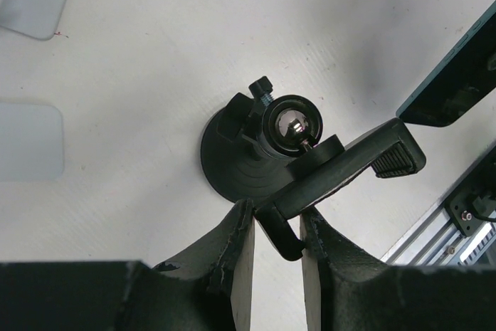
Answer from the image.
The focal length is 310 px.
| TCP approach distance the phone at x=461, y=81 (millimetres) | 151 |
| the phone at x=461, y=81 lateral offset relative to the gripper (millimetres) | 161 right |
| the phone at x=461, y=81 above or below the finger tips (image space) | above |
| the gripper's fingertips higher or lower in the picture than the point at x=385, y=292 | higher |
